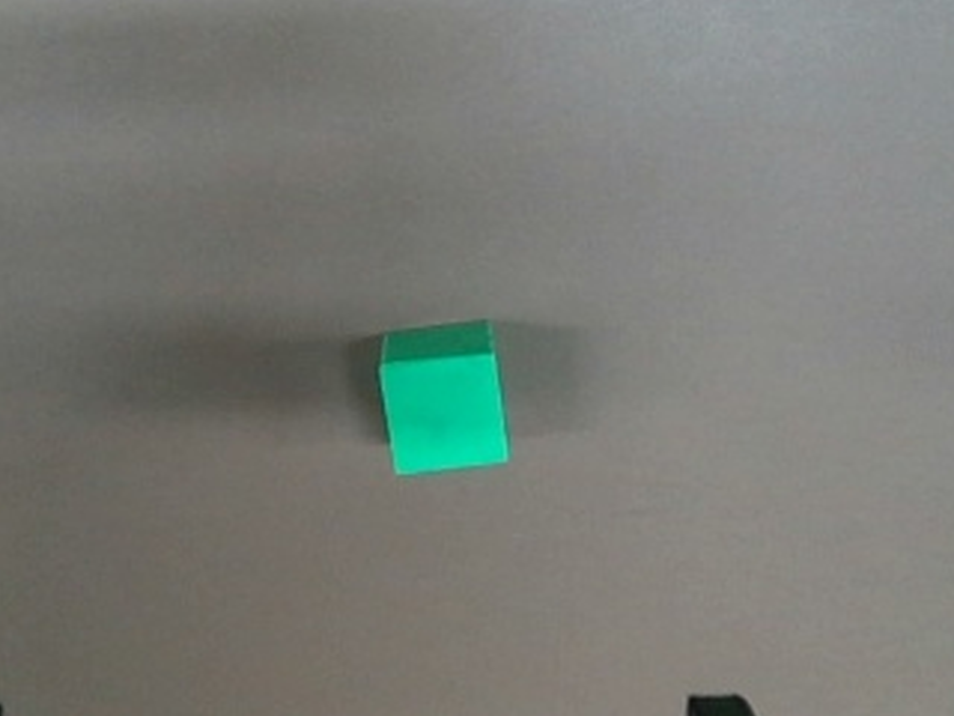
In reality, the green cube at pixel (x=445, y=401) is 3.7 centimetres wide.
From the lens, the green cube at pixel (x=445, y=401) is about 35.1 centimetres away.
